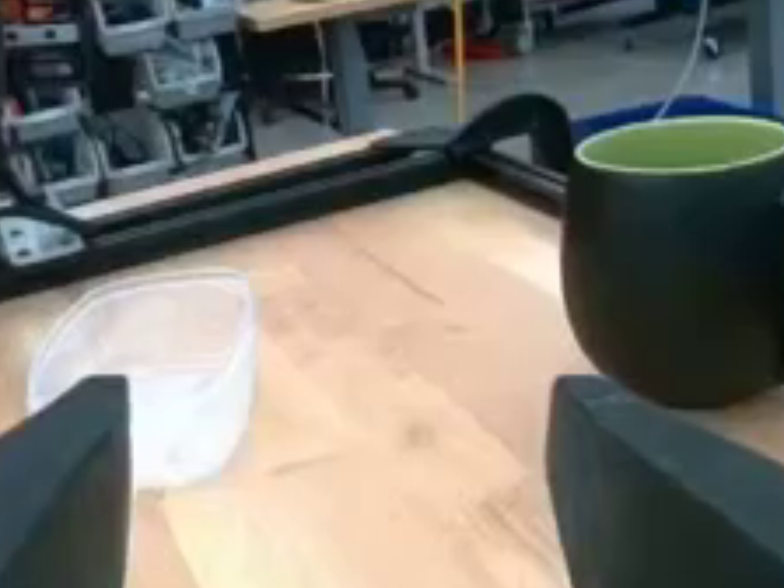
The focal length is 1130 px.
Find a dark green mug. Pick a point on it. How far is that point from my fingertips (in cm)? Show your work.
Where the fingertips would meet: at (336, 420), depth ≈ 10.9 cm
Dark green mug: at (698, 208), depth ≈ 42.3 cm
Ahead = object depth - fingertip depth = 42.3 - 10.9 = 31.4 cm
Right of the fingertips ≈ 16.6 cm
Down from the fingertips ≈ -2.6 cm
Total distance = sqrt(ahead^2 + right^2 + down^2) = sqrt(31.4^2 + 16.6^2 + (-2.6)^2) = 35.6 cm
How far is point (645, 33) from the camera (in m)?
4.543
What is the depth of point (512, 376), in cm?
52.0
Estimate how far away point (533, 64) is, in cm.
436.1
